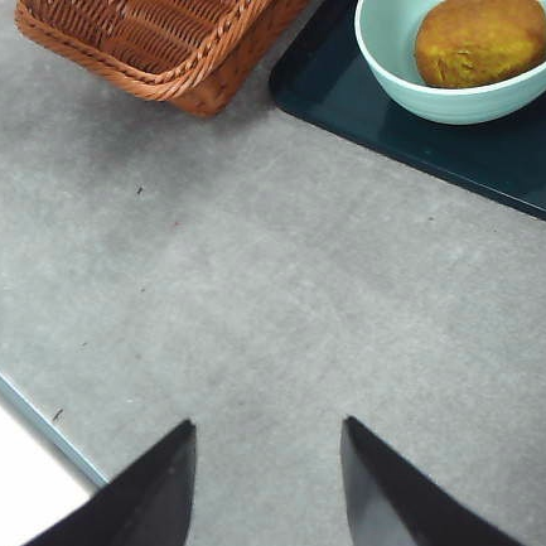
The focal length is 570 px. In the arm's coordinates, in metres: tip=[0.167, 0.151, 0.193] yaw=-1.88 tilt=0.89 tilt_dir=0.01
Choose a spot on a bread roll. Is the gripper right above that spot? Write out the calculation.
Bread roll: at (482, 42)
Spot straight below the gripper: (393, 517)
Error right in the picture ≈ 0.074 m
Error up in the picture ≈ 0.228 m
Picture right, in the arm's axes = (cos(yaw), sin(yaw)) = (cos(-1.88), sin(-1.88)) = (-0.304, -0.953)
Picture up, in the arm's axes = (-sin(yaw), cos(yaw)) = (0.953, -0.304)
Move = error right * picture right + error up * picture up = 0.074 * (-0.304, -0.953) + 0.228 * (0.953, -0.304) = (0.195, -0.140) m
Goal = tip + move = (0.167, 0.151) + (0.195, -0.140) = (0.362, 0.011) m
Length of the move = sqrt(0.195^2 + (-0.140)^2) = 0.240 m
Lined up (within 0.02 m)? 0.240 >= 0.02, so no
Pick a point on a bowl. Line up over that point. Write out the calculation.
Bowl: at (445, 102)
Spot straight below the gripper: (393, 517)
Error right in the picture ≈ 0.051 m
Error up in the picture ≈ 0.194 m
Picture right, in the arm's axes = (cos(yaw), sin(yaw)) = (cos(-1.88), sin(-1.88)) = (-0.304, -0.953)
Picture up, in the arm's axes = (-sin(yaw), cos(yaw)) = (0.953, -0.304)
Move = error right * picture right + error up * picture up = 0.051 * (-0.304, -0.953) + 0.194 * (0.953, -0.304) = (0.169, -0.108) m
Goal = tip + move = (0.167, 0.151) + (0.169, -0.108) = (0.336, 0.043) m
Length of the move = sqrt(0.169^2 + (-0.108)^2) = 0.201 m
Lined up before moving (within 0.02 m)? 0.201 >= 0.02, so no
